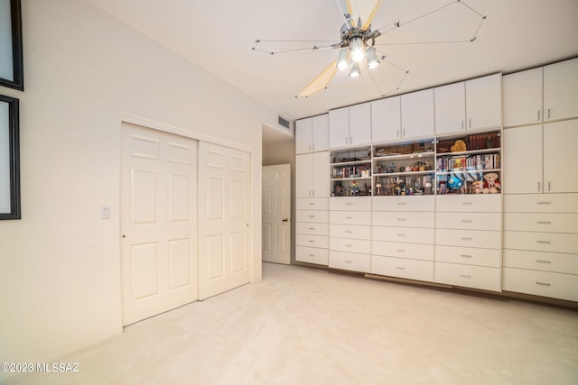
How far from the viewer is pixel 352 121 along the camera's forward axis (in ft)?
13.1

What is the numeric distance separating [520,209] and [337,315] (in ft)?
8.64

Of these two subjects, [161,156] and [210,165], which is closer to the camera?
[161,156]

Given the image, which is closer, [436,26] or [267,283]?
[436,26]

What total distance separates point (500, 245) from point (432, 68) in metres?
2.37

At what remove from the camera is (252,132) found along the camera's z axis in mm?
3691

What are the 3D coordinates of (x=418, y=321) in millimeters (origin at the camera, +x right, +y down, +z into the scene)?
(1354, 1350, 2459)

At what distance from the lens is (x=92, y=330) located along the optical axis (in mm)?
1978

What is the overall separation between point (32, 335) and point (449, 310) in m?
3.85

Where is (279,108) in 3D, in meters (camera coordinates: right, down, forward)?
(-0.17, -1.47, 4.11)

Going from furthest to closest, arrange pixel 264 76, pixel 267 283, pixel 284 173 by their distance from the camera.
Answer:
pixel 284 173
pixel 267 283
pixel 264 76

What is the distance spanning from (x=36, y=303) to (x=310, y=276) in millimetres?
3295

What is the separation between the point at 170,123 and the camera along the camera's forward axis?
8.55 feet

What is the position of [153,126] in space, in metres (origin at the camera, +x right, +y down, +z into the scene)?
(-1.42, -0.69, 2.47)

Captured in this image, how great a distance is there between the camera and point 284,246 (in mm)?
4891

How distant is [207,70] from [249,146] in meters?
1.14

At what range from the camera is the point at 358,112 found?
12.9ft

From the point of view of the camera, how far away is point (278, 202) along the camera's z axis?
195 inches

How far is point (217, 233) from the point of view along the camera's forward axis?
10.5 ft

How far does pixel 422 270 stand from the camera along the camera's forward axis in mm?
3393

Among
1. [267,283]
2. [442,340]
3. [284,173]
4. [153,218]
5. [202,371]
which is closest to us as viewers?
[202,371]

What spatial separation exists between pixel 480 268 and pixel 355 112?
286cm

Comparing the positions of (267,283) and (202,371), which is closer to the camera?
(202,371)
